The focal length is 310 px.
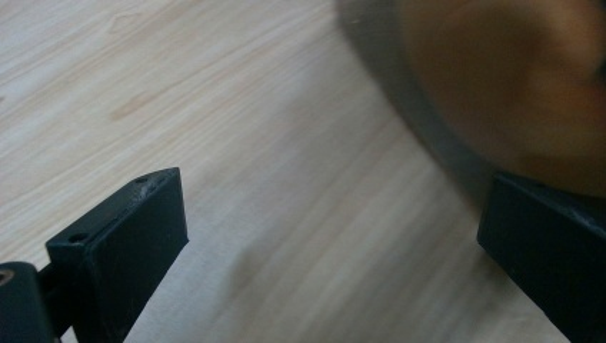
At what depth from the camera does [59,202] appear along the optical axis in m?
0.134

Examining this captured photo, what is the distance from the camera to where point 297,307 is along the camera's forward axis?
112 millimetres

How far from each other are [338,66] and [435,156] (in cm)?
6.7

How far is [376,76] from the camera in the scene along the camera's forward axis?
157 millimetres

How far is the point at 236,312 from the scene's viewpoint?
0.113 m

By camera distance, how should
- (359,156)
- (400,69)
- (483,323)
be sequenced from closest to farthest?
(483,323), (359,156), (400,69)

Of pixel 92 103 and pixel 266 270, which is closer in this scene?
pixel 266 270

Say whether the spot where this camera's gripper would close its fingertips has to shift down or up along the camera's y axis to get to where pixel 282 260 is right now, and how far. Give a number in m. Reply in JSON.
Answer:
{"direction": "down", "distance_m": 0.027}

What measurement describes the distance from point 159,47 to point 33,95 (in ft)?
0.223

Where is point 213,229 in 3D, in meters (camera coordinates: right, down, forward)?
(-0.036, 0.023, 0.126)

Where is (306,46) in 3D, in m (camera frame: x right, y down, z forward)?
(0.002, -0.068, 0.168)

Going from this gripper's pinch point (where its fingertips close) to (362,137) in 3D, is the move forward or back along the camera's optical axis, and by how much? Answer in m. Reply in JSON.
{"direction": "forward", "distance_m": 0.028}

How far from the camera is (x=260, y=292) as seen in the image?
115mm

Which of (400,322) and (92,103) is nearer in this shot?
(400,322)

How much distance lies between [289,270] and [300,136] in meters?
0.060

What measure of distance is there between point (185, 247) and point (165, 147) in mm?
49

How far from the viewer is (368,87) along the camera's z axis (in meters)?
0.154

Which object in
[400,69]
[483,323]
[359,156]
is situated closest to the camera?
[483,323]

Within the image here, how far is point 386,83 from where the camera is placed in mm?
155

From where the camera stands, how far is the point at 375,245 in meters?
0.121

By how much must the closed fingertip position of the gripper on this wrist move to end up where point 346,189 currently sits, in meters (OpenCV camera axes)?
(0.009, 0.000, 0.018)

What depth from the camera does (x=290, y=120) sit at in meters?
0.147

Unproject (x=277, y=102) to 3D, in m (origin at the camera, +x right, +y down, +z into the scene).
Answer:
(-0.012, -0.034, 0.152)

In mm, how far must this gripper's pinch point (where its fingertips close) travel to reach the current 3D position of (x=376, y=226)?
27

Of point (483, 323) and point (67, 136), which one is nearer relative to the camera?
point (483, 323)

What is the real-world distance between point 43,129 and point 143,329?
0.367 feet

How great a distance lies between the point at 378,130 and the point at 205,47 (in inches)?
4.13
